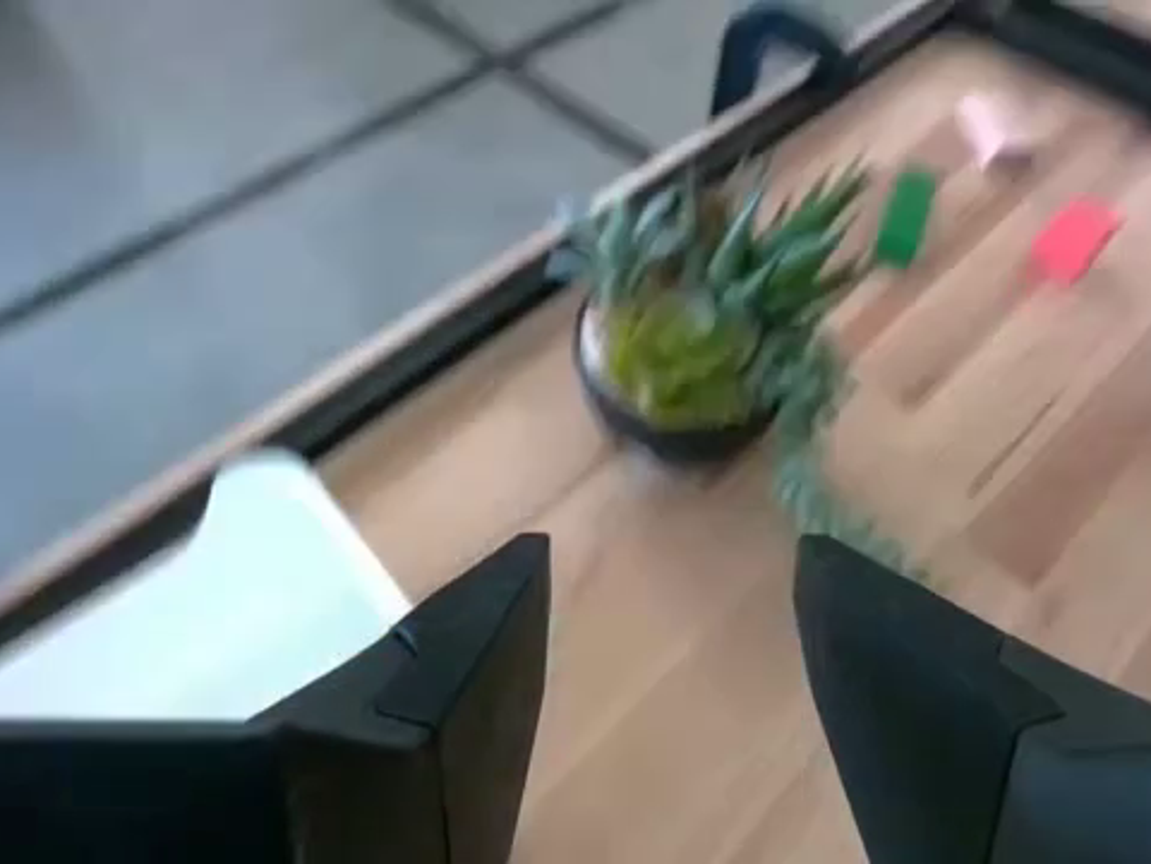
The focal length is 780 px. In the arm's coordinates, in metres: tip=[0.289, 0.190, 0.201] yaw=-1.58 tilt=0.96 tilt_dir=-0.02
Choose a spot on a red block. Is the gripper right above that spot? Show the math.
Red block: pixel (1070, 243)
Going straight down, the gripper lands at: (635, 822)
Offset right in the image ≈ 0.253 m
Offset up in the image ≈ 0.294 m
Image right, in the arm's axes = (cos(yaw), sin(yaw)) = (cos(-1.58), sin(-1.58)) = (-0.009, -1.000)
Image up, in the arm's axes = (-sin(yaw), cos(yaw)) = (1.000, -0.009)
Move = offset right * image right + offset up * image up = 0.253 * (-0.009, -1.000) + 0.294 * (1.000, -0.009) = (0.292, -0.256) m
New position = tip + move = (0.289, 0.190) + (0.292, -0.256) = (0.581, -0.066) m
Distance to move = sqrt(0.292^2 + (-0.256)^2) = 0.388 m
Lined up (within 0.02 m)? 0.388 >= 0.02, so no
